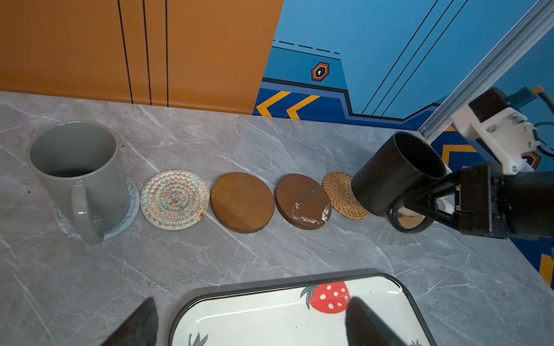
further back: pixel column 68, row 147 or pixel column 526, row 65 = pixel column 526, row 65
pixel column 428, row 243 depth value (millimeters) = 498
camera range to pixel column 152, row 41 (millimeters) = 420
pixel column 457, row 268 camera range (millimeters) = 481
